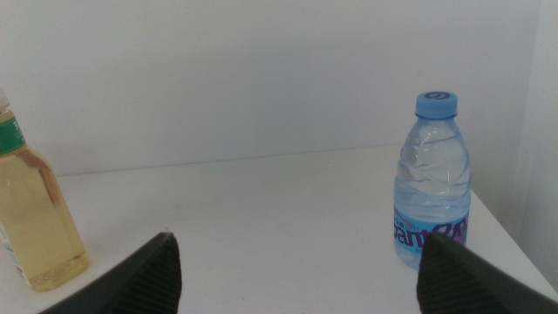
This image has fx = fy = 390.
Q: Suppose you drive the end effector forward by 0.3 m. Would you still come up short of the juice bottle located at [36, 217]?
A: No
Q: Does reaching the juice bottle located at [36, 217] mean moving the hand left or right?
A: Left
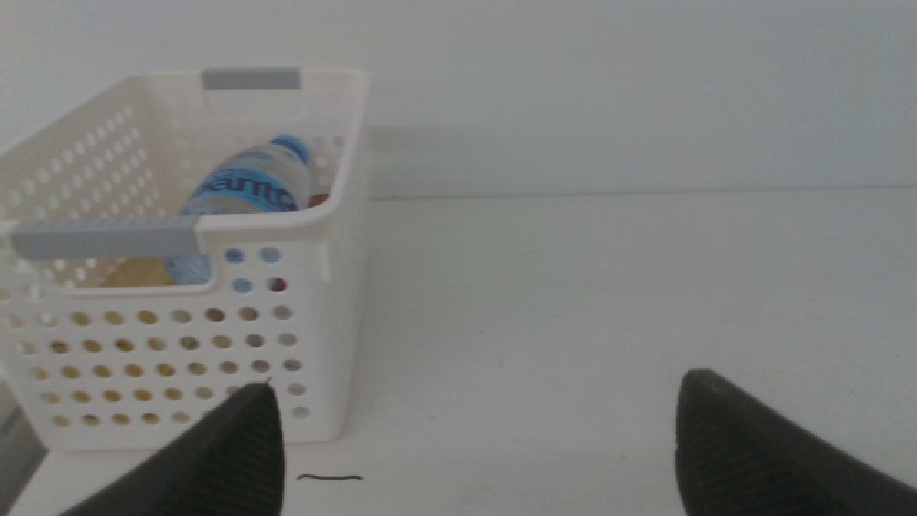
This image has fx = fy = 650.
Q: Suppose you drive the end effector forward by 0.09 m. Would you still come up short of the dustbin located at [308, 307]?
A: Yes
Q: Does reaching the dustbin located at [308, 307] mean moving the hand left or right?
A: Left
